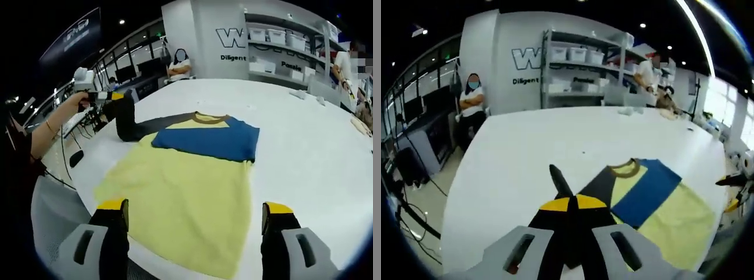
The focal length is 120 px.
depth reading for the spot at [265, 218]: 7.8 centimetres
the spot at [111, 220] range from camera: 6.3 centimetres
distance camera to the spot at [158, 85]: 223.0 centimetres
